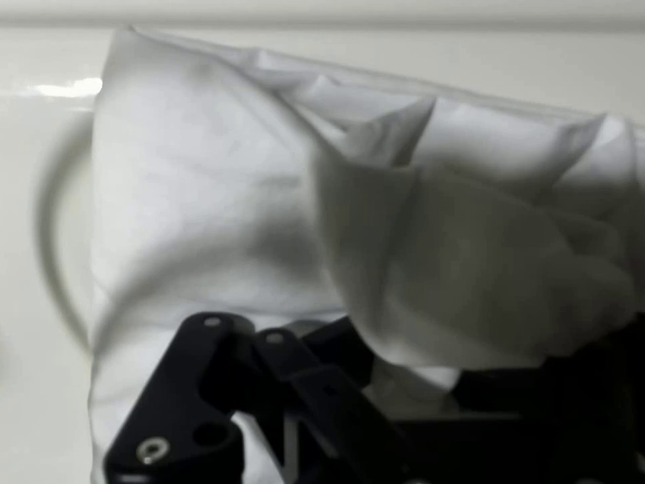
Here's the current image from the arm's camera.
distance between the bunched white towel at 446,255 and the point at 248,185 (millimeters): 60
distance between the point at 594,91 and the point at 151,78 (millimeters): 125
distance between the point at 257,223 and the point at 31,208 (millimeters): 70
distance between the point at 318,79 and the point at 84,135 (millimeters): 69
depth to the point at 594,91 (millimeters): 142
